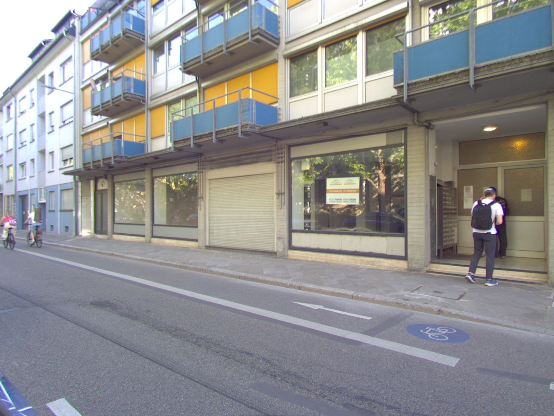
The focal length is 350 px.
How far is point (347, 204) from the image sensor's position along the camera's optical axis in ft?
30.3

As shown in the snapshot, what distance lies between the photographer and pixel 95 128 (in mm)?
19205

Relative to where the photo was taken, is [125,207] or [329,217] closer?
[125,207]

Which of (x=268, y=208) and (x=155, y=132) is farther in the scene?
(x=155, y=132)

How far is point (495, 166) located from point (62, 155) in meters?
24.9

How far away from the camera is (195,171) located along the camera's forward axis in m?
13.5

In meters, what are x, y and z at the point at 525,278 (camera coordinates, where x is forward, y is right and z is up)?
(6.87, 4.87, -1.34)

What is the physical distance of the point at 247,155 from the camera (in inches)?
457

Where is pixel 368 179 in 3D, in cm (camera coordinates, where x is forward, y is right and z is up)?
(1465, 388, 118)

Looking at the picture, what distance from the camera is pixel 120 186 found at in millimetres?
18594

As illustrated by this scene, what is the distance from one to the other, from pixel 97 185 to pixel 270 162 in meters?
13.3

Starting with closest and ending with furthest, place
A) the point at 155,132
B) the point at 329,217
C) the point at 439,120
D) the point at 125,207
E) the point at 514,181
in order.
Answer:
the point at 439,120 → the point at 514,181 → the point at 155,132 → the point at 125,207 → the point at 329,217

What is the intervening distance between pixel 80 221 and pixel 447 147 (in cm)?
2021

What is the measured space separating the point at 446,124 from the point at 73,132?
21828mm

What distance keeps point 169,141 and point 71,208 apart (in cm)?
1419

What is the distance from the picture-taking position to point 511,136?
29.1ft

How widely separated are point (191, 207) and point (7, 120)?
25508 millimetres

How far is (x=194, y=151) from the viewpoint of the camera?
12.5 m

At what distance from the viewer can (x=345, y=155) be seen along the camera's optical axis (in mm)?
9607

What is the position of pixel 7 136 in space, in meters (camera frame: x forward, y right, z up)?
(33.23, -26.30, 6.81)

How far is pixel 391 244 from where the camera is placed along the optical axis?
8.41 metres

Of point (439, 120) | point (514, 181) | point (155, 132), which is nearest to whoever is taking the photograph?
point (439, 120)
